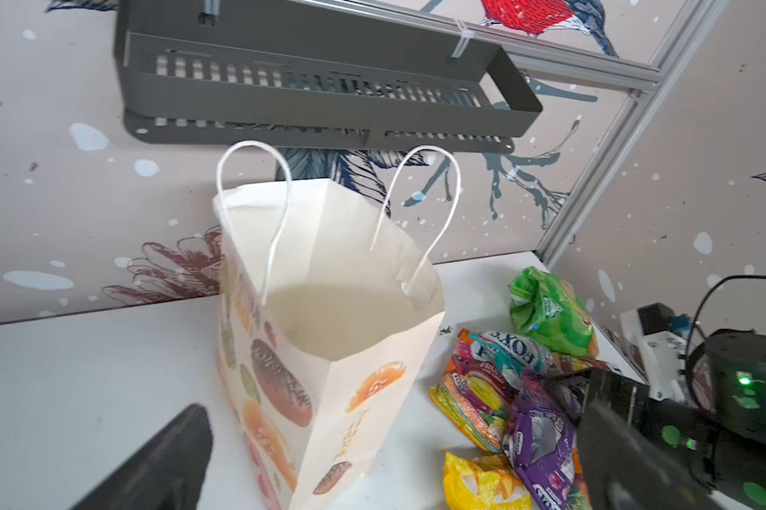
How far must the end effector travel sideways and vertically to aim directly at the yellow packet, in centimetres?
11.3 centimetres right / 38.2 centimetres down
Give me the fingertip distance to the paper bag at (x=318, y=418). In centimetres, please.
21.3 centimetres
What is the remaining forward travel for the fingers to reach the yellow packet, in centimetres?
17.8 centimetres
